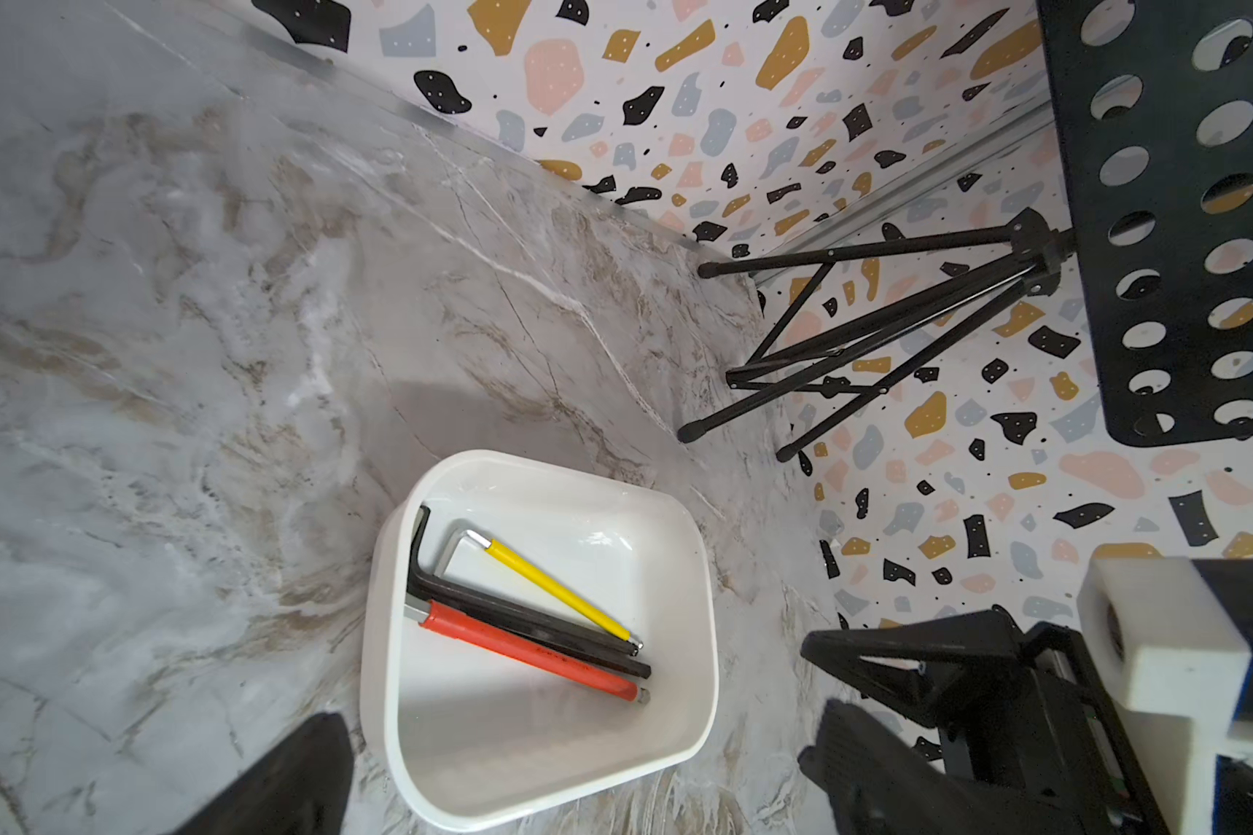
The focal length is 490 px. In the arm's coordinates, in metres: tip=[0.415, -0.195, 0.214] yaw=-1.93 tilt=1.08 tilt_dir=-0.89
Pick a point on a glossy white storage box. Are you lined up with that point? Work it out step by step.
Glossy white storage box: pixel (494, 742)
Going straight down, the gripper lands at: (294, 698)
Offset right in the image ≈ 0.113 m
Offset up in the image ≈ -0.025 m
Image right, in the arm's axes = (cos(yaw), sin(yaw)) = (cos(-1.93), sin(-1.93)) = (-0.352, -0.936)
Image up, in the arm's axes = (-sin(yaw), cos(yaw)) = (0.936, -0.352)
Move = offset right · image right + offset up · image up = 0.113 · (-0.352, -0.936) + (-0.025) · (0.936, -0.352) = (-0.063, -0.097) m
New position = tip + move = (0.415, -0.195) + (-0.063, -0.097) = (0.352, -0.292) m
Distance to move = √((-0.063)² + (-0.097)²) = 0.116 m
Lined up (within 0.02 m)? 0.116 ≥ 0.02, so no
